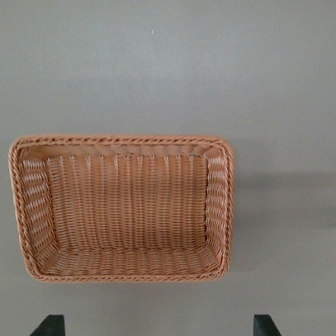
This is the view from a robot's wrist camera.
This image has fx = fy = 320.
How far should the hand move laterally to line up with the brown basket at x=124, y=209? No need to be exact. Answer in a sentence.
Laterally, the brown basket at x=124, y=209 lies away from the gripper tips by 0.09 m left.
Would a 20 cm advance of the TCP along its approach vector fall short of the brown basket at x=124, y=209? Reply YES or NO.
YES
